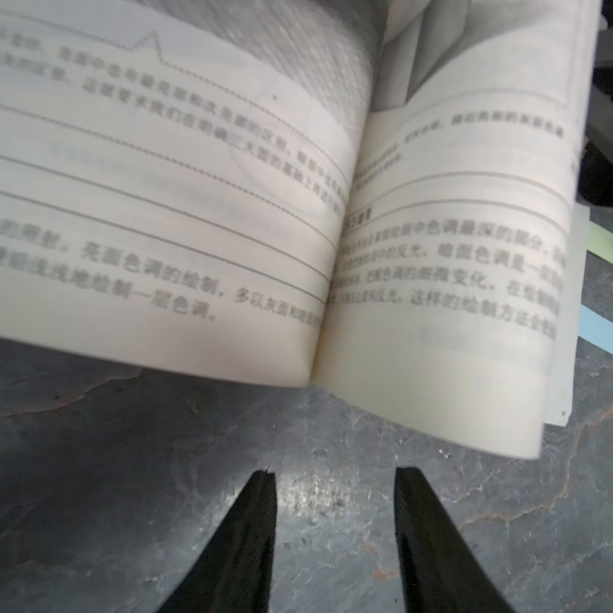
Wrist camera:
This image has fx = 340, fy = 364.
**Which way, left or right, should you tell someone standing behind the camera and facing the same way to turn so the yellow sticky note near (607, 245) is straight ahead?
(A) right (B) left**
(A)

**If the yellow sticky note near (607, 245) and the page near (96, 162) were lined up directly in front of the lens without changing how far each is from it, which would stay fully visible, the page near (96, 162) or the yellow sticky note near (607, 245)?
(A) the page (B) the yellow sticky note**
(A)

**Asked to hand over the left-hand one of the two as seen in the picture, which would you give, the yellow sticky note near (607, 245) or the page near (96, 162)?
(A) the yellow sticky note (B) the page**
(B)

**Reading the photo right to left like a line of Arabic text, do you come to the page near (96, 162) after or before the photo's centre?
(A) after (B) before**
(A)

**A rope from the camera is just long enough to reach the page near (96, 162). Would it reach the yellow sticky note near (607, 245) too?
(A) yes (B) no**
(B)

